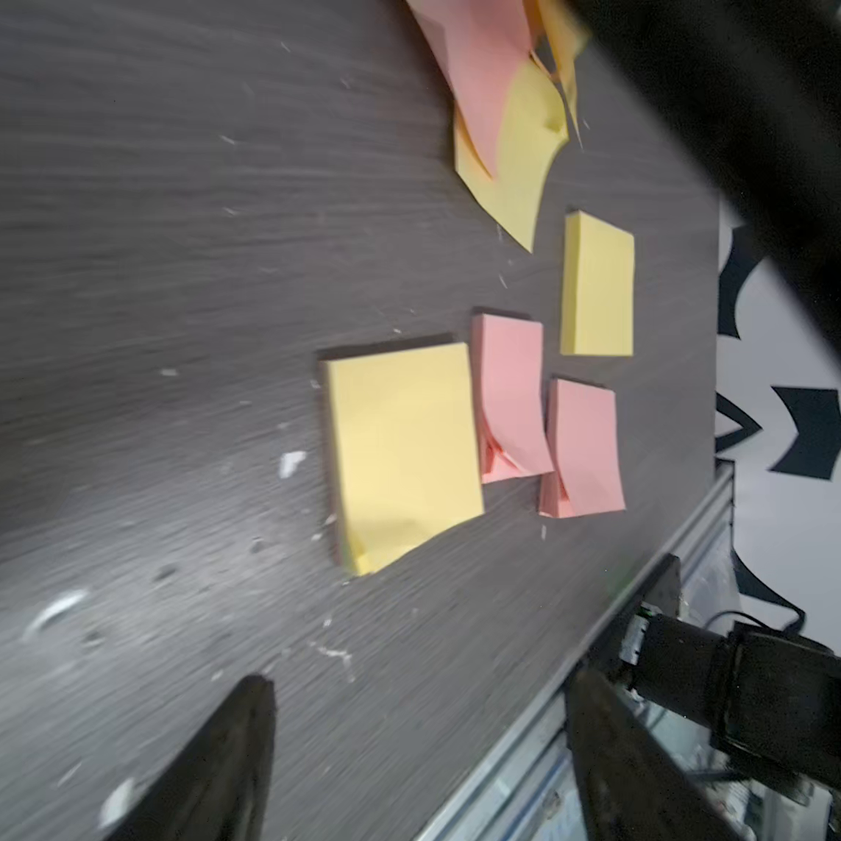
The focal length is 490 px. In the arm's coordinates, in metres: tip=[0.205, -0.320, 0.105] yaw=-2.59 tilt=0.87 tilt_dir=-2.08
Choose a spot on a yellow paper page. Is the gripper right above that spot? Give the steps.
Yellow paper page: at (401, 396)
Spot straight below the gripper: (210, 576)
Error right in the image ≈ 0.074 m
Error up in the image ≈ 0.052 m
Image right, in the arm's axes = (cos(yaw), sin(yaw)) = (cos(-2.59), sin(-2.59)) = (-0.852, -0.524)
Image up, in the arm's axes = (-sin(yaw), cos(yaw)) = (0.524, -0.852)
Move = error right * image right + error up * image up = 0.074 * (-0.852, -0.524) + 0.052 * (0.524, -0.852) = (-0.036, -0.083) m
Target = tip + move = (0.205, -0.320) + (-0.036, -0.083) = (0.169, -0.403) m
Length of the move = sqrt((-0.036)^2 + (-0.083)^2) = 0.090 m
Lined up (within 0.02 m)? 0.090 >= 0.02, so no
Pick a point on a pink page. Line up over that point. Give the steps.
Pink page: at (504, 338)
Spot straight below the gripper: (210, 576)
Error right in the image ≈ 0.145 m
Error up in the image ≈ 0.077 m
Image right, in the arm's axes = (cos(yaw), sin(yaw)) = (cos(-2.59), sin(-2.59)) = (-0.852, -0.524)
Image up, in the arm's axes = (-sin(yaw), cos(yaw)) = (0.524, -0.852)
Move = error right * image right + error up * image up = 0.145 * (-0.852, -0.524) + 0.077 * (0.524, -0.852) = (-0.083, -0.142) m
Target = tip + move = (0.205, -0.320) + (-0.083, -0.142) = (0.122, -0.462) m
Length of the move = sqrt((-0.083)^2 + (-0.142)^2) = 0.164 m
Lined up before moving (within 0.02 m)? 0.164 >= 0.02, so no
